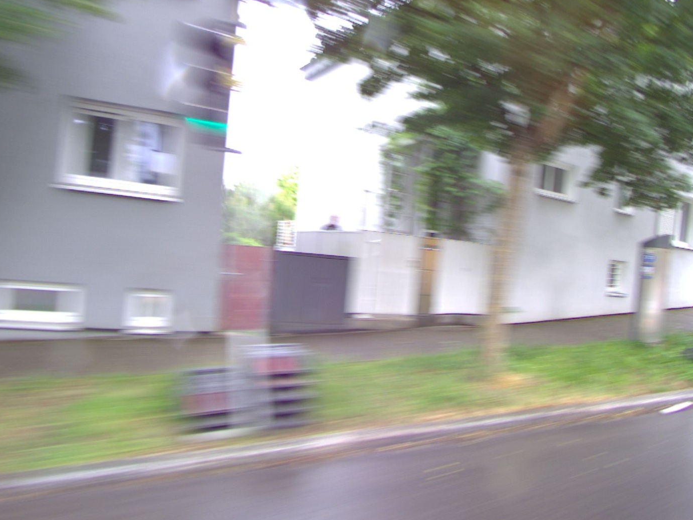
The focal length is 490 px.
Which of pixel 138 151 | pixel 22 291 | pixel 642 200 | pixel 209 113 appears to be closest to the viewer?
pixel 209 113

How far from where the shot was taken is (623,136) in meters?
6.89

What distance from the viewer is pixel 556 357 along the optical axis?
661 centimetres

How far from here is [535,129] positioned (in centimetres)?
549

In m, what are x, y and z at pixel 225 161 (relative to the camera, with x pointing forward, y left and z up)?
(7.17, 1.78, 1.39)

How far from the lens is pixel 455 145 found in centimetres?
1067

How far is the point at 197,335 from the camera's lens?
23.8 ft

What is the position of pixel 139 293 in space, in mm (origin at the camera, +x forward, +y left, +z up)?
(7164, 3068, -469)

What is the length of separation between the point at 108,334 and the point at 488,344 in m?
5.16

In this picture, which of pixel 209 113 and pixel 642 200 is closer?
pixel 209 113

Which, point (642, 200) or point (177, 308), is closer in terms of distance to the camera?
point (177, 308)

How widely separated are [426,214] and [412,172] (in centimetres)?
202

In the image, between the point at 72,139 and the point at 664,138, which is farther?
the point at 72,139

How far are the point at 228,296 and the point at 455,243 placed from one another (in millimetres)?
4335

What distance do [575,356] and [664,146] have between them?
2.83 m

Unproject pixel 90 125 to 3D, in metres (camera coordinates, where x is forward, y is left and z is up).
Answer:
(10.99, 5.84, 2.96)

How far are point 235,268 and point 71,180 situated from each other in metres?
2.62

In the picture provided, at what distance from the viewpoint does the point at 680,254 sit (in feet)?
44.2

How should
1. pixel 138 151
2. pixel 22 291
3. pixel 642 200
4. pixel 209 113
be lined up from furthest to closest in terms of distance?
pixel 138 151 > pixel 642 200 > pixel 22 291 > pixel 209 113

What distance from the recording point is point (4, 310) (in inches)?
260

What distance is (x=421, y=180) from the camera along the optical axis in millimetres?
10440

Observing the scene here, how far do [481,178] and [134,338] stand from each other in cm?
689

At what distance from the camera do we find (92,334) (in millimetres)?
6835
